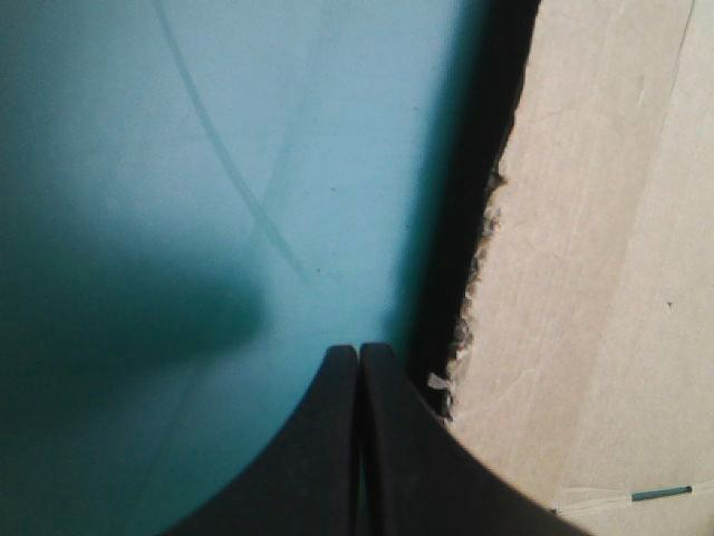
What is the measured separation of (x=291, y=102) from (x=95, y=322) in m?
0.073

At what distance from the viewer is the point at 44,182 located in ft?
0.384

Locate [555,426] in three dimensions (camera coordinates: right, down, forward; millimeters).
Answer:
(84, 77, 231)

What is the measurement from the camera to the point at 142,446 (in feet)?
0.453

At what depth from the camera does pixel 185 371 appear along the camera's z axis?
141 millimetres

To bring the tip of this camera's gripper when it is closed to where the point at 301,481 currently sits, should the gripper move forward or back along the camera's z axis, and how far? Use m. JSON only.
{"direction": "back", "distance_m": 0.051}

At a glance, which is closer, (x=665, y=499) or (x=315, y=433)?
(x=315, y=433)

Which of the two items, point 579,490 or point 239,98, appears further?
point 579,490

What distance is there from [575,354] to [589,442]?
0.048 metres

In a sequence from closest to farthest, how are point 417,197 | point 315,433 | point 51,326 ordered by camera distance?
point 315,433 → point 51,326 → point 417,197

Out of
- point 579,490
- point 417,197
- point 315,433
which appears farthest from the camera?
point 579,490

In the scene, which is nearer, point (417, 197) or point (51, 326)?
point (51, 326)

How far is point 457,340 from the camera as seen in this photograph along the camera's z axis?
0.188 m

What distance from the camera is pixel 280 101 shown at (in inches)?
5.72

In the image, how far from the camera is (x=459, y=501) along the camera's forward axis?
63mm

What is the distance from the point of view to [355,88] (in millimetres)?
157

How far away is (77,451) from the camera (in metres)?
0.129

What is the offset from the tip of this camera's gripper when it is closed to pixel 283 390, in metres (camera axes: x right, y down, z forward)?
(-0.021, 0.011, 0.036)

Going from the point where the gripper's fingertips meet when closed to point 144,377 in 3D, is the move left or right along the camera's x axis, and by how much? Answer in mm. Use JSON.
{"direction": "left", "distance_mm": 53}

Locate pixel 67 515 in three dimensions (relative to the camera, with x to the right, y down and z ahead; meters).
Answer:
(-0.066, 0.064, 0.130)

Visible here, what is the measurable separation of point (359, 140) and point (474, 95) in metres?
0.047

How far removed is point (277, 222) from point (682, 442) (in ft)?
0.899

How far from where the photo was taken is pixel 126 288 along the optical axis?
13.1 centimetres

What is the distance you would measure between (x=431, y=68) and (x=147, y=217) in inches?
3.71

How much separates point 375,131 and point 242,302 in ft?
0.205

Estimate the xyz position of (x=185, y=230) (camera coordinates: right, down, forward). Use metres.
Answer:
(-0.041, -0.002, 0.136)

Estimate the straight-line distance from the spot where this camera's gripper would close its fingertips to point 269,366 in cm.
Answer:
4.1
